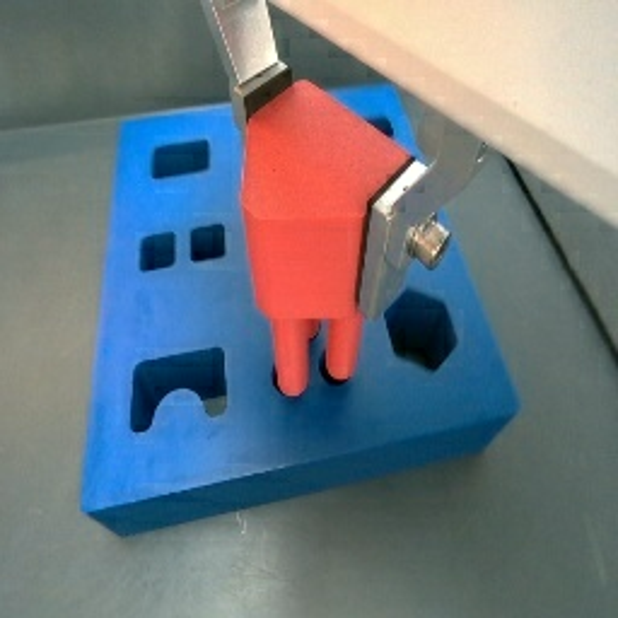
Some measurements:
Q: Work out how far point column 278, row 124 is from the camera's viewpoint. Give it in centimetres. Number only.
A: 14.3
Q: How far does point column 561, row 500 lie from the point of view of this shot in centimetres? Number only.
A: 22.9
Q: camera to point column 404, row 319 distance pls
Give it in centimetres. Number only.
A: 25.2
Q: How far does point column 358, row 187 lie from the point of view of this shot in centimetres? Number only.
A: 12.2
